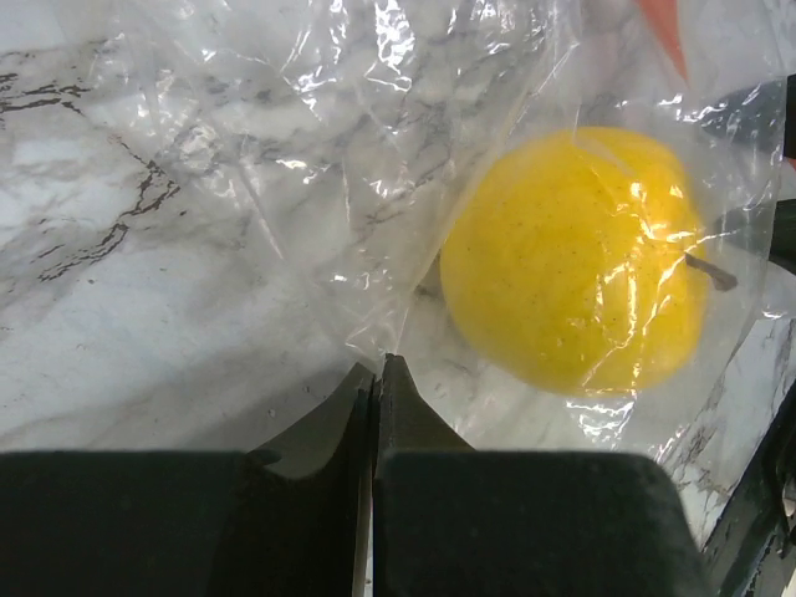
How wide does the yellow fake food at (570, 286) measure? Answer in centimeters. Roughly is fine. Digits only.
7

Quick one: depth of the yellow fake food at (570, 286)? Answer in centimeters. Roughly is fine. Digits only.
12

